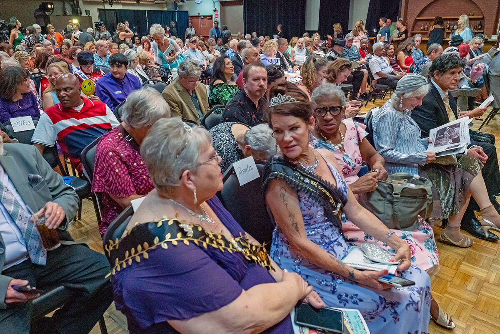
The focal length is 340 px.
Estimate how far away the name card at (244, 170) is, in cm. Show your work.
Edges: (242, 159), (250, 181)
Real size ≈ 12.7 cm
Size in pixels = √((250 - 242)² + (181 - 159)²) = 23 px
Distance = focal length × real size / size in pixels = 340 × 12.7 / 23 = 187.7 cm
